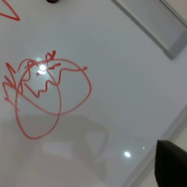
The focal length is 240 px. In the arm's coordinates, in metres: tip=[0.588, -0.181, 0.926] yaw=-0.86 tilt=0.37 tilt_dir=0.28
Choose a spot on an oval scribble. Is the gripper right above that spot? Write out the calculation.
Oval scribble: at (46, 93)
Going straight down, the gripper lands at: (42, 108)
Error right in the image ≈ 0.005 m
Error up in the image ≈ 0.018 m
Image right, in the arm's axes = (cos(yaw), sin(yaw)) = (cos(-0.86), sin(-0.86)) = (0.652, -0.758)
Image up, in the arm's axes = (-sin(yaw), cos(yaw)) = (0.758, 0.652)
Move = error right * image right + error up * image up = 0.005 * (0.652, -0.758) + 0.018 * (0.758, 0.652) = (0.017, 0.008) m
Target = tip + move = (0.588, -0.181) + (0.017, 0.008) = (0.605, -0.173) m
Length of the move = sqrt(0.017^2 + 0.008^2) = 0.019 m
Lined up (within 0.02 m)? 0.019 < 0.02, so yes
